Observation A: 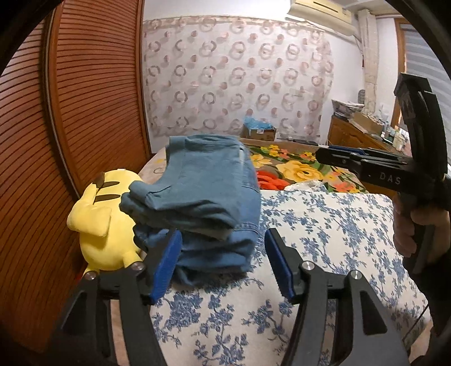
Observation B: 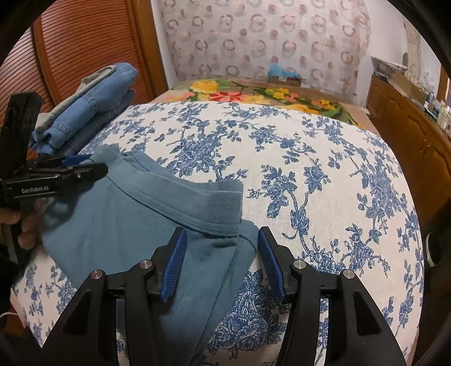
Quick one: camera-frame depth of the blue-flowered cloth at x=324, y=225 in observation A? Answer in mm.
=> 326 mm
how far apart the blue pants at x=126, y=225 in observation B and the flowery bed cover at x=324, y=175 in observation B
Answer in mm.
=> 196 mm
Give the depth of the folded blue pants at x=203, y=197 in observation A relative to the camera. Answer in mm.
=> 194 mm
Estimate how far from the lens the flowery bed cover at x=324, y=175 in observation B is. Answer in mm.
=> 158 mm
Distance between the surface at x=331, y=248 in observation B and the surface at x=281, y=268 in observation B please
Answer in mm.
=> 69 mm
